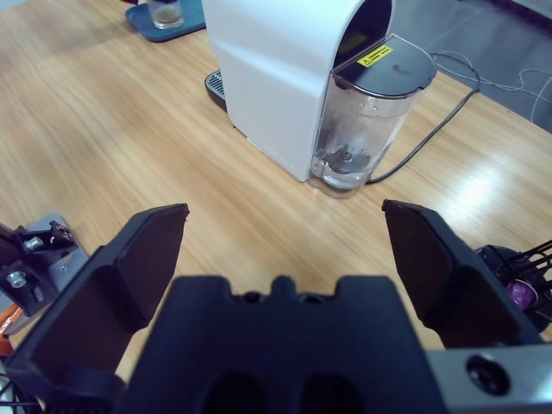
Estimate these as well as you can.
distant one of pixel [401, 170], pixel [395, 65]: Pixel [401, 170].
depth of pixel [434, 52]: 192.1 centimeters.
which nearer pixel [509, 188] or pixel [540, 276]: Pixel [540, 276].
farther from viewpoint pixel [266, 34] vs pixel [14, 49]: Pixel [14, 49].
